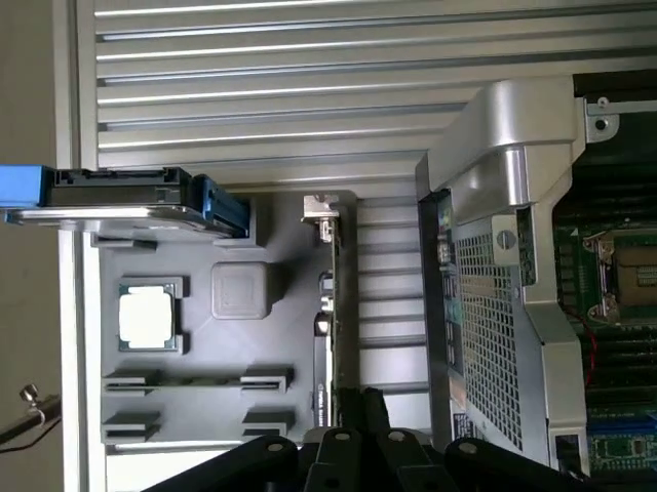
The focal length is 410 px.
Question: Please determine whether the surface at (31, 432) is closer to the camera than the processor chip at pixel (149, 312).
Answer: No.

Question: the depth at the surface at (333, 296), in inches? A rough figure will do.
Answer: Around 10 in.

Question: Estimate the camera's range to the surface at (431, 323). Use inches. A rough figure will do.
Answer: The surface at (431, 323) sits about 13 in away.

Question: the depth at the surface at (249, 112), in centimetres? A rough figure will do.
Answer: I'd estimate 36 cm.

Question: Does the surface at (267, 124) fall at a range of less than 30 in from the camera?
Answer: Yes.

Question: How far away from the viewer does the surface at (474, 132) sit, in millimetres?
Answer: Roughly 200 mm from the viewpoint.

